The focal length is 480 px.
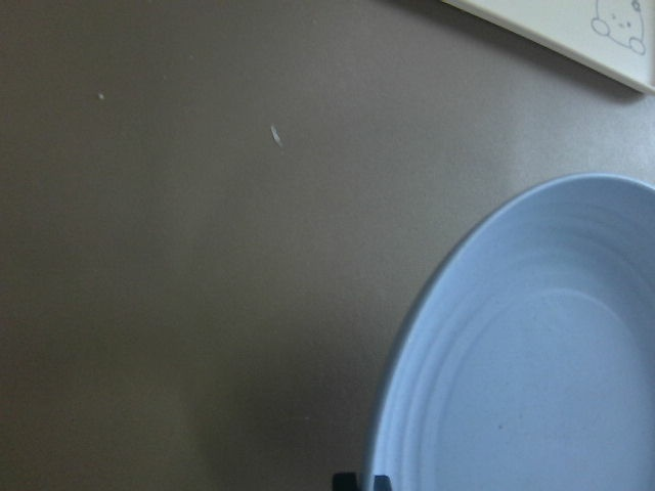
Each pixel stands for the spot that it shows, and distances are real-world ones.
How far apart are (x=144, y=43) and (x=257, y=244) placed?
10.6cm

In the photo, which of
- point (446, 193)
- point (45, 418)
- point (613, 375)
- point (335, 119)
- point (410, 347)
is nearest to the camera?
point (410, 347)

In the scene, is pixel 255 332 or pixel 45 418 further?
pixel 255 332

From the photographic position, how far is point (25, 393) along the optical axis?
18.7 cm

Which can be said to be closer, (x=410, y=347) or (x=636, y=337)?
(x=410, y=347)

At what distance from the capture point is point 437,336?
168mm

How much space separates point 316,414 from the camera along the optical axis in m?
0.237

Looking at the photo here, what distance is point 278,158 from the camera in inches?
9.52

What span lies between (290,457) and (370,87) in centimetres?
20.0

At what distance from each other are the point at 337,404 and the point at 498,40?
0.251 m

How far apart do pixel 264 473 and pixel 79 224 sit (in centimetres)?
14.0

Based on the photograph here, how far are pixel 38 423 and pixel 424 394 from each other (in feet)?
0.497

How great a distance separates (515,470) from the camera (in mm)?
193

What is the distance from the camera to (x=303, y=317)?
23.9 cm

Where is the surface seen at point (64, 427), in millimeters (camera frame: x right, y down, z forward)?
(-106, 72, 192)

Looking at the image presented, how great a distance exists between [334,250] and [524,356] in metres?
0.104

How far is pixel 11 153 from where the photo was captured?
0.633 feet

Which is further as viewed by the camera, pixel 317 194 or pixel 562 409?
pixel 317 194

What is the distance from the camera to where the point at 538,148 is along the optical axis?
0.317 metres

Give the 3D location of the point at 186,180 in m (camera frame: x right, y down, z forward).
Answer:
(-0.066, -0.032, 0.221)

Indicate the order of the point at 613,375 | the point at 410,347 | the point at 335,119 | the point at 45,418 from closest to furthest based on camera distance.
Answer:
1. the point at 410,347
2. the point at 45,418
3. the point at 613,375
4. the point at 335,119

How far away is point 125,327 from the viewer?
20.5 cm

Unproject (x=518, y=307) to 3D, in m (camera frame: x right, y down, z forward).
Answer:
(0.077, 0.024, 0.192)
